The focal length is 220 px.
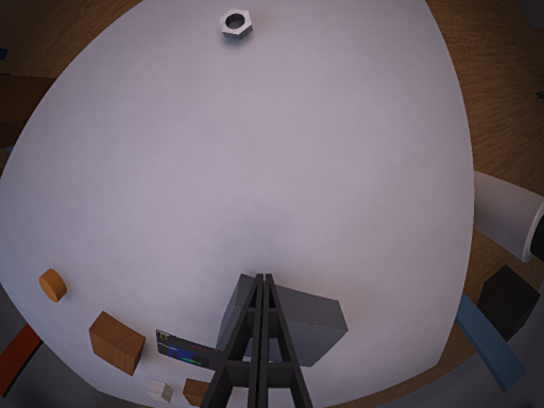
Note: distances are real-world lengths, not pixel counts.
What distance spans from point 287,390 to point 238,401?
0.303ft

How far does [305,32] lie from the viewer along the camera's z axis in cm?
9.3

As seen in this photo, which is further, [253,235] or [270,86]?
[253,235]

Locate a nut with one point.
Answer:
[232,18]

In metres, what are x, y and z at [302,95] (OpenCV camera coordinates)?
(0.016, -0.059, 0.106)

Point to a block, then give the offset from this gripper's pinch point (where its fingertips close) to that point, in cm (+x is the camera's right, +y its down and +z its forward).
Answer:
(303, 320), offset (2.3, 3.2, 2.0)

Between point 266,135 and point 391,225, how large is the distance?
101 mm

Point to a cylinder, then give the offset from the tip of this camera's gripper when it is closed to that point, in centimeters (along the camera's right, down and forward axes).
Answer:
(52,285), offset (-24.6, 5.1, 4.1)

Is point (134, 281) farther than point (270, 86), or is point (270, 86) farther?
point (134, 281)

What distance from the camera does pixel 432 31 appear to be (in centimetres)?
8.5

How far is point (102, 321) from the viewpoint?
158mm

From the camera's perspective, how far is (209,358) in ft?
0.602

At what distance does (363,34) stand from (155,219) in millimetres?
176

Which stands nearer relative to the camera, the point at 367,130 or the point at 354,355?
the point at 367,130

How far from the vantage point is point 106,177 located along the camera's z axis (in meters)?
0.121

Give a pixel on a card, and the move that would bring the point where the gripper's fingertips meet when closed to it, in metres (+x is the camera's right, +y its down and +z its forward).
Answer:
(188, 351), offset (-0.085, 0.115, 0.079)

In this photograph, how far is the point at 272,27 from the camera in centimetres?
9.2

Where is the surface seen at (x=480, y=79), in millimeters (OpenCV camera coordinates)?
(1395, -834, 778)

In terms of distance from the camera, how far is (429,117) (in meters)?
0.107

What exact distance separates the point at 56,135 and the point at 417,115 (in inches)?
10.54

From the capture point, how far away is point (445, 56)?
91mm
